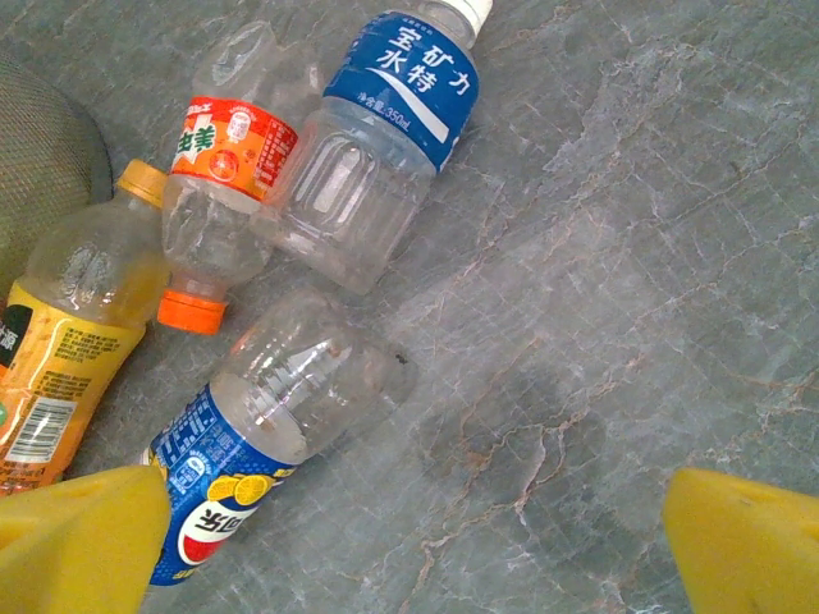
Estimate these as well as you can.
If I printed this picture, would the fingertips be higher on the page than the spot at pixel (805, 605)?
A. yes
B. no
A
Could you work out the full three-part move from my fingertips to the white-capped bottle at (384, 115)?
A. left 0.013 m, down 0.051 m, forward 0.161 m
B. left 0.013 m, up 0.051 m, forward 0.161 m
B
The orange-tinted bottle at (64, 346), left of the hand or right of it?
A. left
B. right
A
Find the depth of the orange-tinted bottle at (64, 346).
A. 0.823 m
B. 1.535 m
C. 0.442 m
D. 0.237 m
D
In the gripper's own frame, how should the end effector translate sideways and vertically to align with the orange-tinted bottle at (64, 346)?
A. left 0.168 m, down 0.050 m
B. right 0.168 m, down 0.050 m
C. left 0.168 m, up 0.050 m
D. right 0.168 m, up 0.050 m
A
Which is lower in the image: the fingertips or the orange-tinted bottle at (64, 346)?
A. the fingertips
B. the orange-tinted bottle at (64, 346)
A
